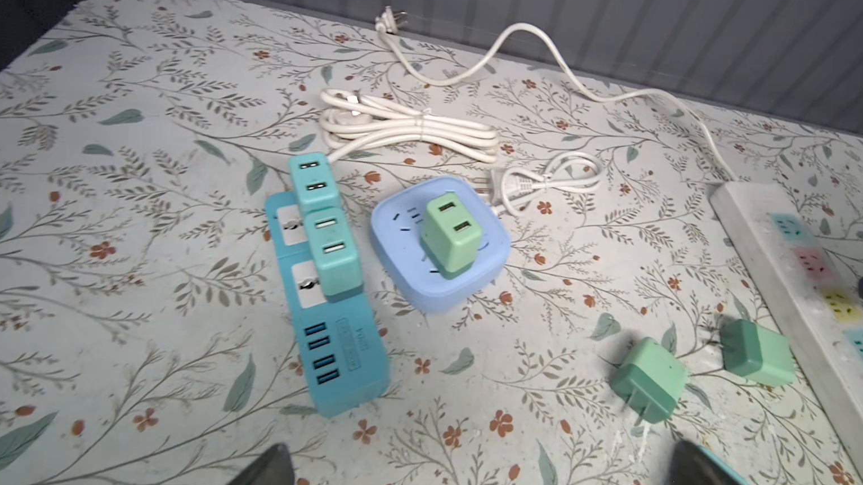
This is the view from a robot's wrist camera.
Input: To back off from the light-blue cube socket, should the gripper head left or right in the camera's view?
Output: right
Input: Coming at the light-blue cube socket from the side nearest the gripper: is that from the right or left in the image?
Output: right
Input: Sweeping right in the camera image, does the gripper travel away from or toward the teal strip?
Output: away from
